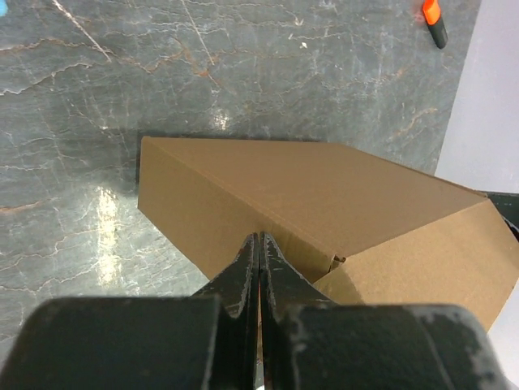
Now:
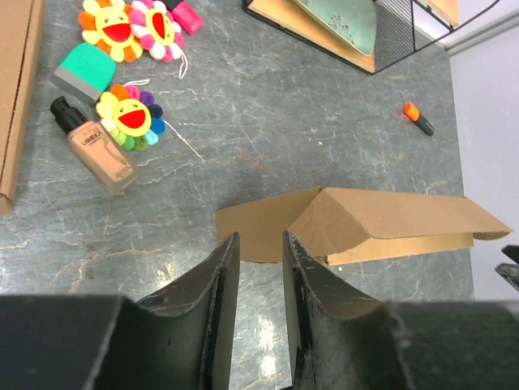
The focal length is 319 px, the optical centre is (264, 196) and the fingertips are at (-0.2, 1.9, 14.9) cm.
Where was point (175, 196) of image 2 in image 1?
[56, 120]
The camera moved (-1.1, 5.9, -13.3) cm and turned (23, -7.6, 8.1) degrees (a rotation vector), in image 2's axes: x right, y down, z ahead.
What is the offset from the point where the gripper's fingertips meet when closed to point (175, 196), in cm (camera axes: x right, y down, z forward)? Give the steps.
Same point in image 1: (56, 120)
Lens distortion: small
With the camera's turn undone = (56, 120) rotated by (-23, 7.6, -8.1) degrees = (112, 276)
Parallax in y = 276 - 196 = 80 px
Pixels from centre = 276 - 196 = 80 px
Depth = (focal length * move down - pixels from centre * move ahead) / parallax = (319 * 5.9 - 80 * (-13.3)) / 80 = (1882.1 - (-1064)) / 80 = 2946.1 / 80 = 36.8 cm
Right of the camera = (x - centre x) * depth / focal length = (175 - 264) * 36.8 / 319 = -10.3 cm
Down from the camera = (y - centre y) * depth / focal length = (196 - 196) * 36.8 / 319 = 0.0 cm
From the fingertips = (right, down, depth) - fingertips = (-10.3, 0.0, 36.8) - (-0.2, 1.9, 14.9) = (-10.1, -1.9, 21.9) cm
Would the fingertips close on that exact spot? no
